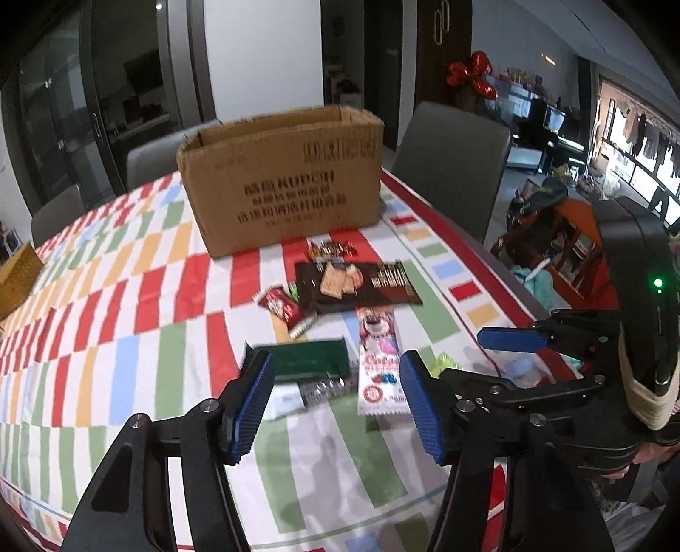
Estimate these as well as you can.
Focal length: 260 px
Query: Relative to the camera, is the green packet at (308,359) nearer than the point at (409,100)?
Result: Yep.
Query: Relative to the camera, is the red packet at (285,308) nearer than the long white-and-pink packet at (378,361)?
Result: Nope.
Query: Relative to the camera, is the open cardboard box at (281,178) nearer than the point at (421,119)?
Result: Yep.
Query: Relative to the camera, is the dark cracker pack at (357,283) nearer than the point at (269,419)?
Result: Nope.
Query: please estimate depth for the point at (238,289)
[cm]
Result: 28.5 cm.
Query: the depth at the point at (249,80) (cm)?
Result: 97.7 cm.
